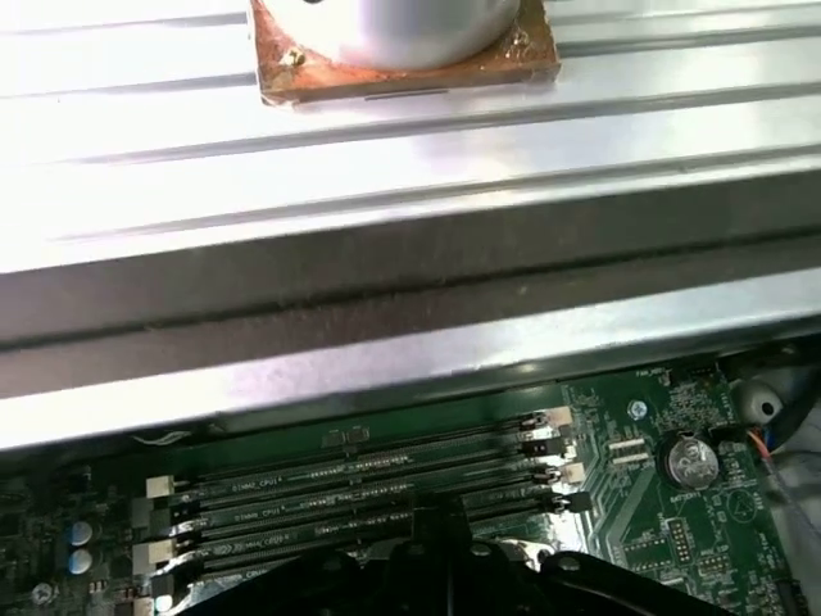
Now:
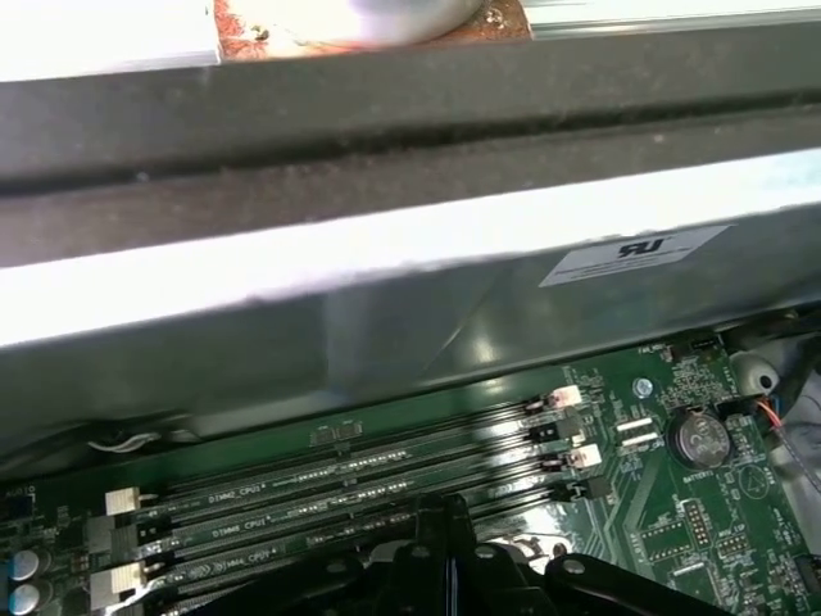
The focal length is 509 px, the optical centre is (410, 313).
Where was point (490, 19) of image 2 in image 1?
[516, 42]
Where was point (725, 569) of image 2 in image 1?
[704, 586]
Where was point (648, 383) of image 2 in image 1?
[643, 405]
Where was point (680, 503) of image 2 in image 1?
[665, 521]
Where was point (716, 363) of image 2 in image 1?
[714, 389]
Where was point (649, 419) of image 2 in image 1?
[642, 439]
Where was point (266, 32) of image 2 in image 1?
[302, 58]
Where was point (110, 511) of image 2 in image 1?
[150, 494]
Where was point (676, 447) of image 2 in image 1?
[665, 468]
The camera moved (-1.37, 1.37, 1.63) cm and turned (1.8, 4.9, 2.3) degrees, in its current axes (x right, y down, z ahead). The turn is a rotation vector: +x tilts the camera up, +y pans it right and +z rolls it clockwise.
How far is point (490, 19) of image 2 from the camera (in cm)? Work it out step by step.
Match in image 1: (516, 42)
Lens distortion: small
Corrected for the turn = (516, 42) rotated by (-1.8, -4.9, -2.3) degrees = (460, 62)
Disparity in y = 62 - 19 = 43 px
Pixels from centre = 62 - 313 = -251 px
Depth = (focal length · move down - pixels from centre · move ahead) / disparity = (509 · 1.37 - (-251) · 1.63) / 43 = (697.33 - (-409.13)) / 43 = 1106.46 / 43 = 25.7 cm
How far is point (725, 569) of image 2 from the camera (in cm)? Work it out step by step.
Match in image 1: (704, 586)
Lens distortion: small
Corrected for the turn = (704, 586) rotated by (-1.8, -4.9, -2.3) degrees = (663, 583)
Disparity in x = 663 - 725 = -62 px
Pixels from centre = 663 - 410 = 253 px
Depth = (focal length · move right - pixels from centre · move ahead) / disparity = (509 · (-1.37) - 253 · 1.63) / (-62) = (-697.33 - 412.39) / (-62) = -1109.72 / (-62) = 17.9 cm
